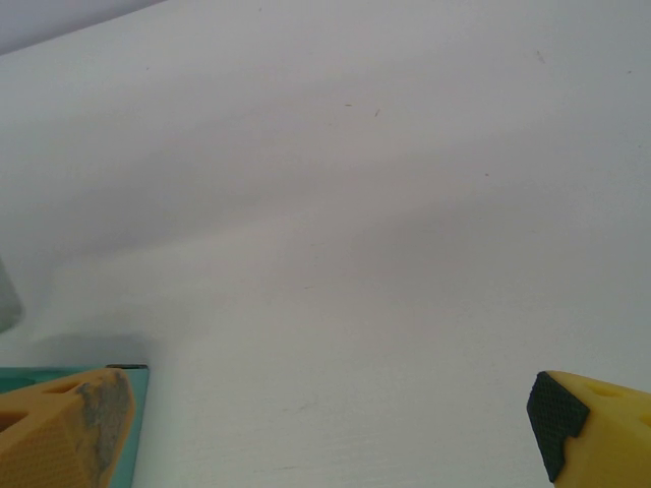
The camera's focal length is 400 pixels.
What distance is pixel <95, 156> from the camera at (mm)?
386 mm

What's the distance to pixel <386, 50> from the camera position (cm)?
35.2 cm

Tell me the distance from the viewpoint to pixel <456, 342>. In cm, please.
24.6 cm

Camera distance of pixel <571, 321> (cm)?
23.5 cm

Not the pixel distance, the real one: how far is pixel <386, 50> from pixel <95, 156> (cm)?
29.5 cm

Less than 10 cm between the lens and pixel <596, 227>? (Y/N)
N

